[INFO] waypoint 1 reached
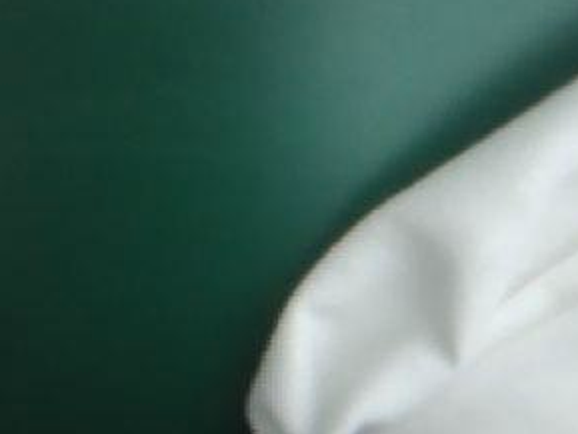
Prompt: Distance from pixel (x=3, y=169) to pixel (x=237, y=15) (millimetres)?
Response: 30

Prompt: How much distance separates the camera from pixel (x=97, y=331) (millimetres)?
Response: 114

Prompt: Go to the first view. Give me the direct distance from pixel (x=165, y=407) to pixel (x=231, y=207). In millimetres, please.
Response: 26

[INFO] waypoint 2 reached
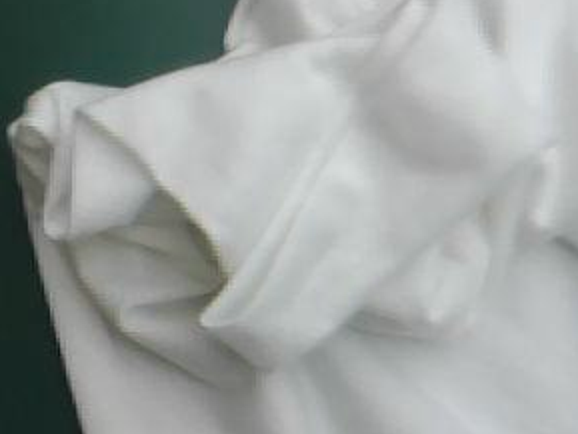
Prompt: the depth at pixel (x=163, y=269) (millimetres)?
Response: 250

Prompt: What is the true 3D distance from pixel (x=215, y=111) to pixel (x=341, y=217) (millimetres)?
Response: 38

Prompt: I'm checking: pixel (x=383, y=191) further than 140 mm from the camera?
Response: yes

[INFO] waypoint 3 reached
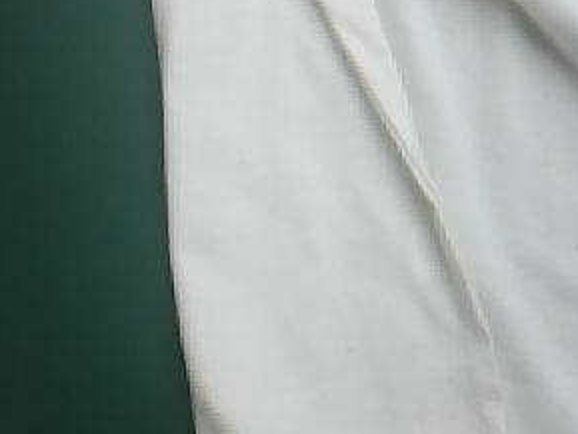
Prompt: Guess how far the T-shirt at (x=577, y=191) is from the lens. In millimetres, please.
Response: 354

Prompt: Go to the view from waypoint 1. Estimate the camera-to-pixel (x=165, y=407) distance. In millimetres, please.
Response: 117

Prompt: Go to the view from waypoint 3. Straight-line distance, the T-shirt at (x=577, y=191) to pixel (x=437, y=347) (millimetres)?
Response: 77

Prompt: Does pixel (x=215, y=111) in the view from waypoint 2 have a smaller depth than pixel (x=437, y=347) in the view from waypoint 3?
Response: yes

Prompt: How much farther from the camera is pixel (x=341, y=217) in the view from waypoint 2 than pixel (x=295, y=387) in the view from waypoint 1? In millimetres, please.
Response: 121

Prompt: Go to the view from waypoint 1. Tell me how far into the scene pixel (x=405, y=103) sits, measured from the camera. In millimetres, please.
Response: 110

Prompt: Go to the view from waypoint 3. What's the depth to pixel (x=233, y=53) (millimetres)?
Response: 361

